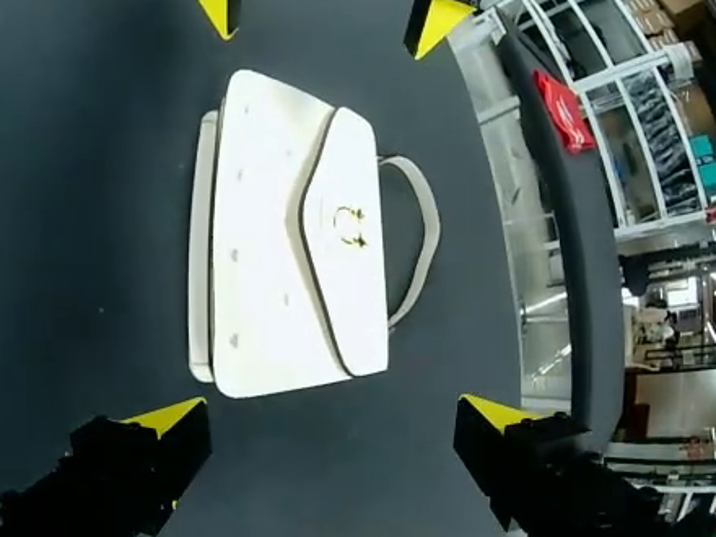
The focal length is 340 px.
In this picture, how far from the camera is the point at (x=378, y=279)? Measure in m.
It's about 0.239 meters away.

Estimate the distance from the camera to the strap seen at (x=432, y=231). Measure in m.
Approximately 0.357 meters.

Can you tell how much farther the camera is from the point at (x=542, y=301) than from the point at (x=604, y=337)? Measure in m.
The point at (x=542, y=301) sits 1.408 meters further back.

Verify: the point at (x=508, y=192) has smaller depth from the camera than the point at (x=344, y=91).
No.

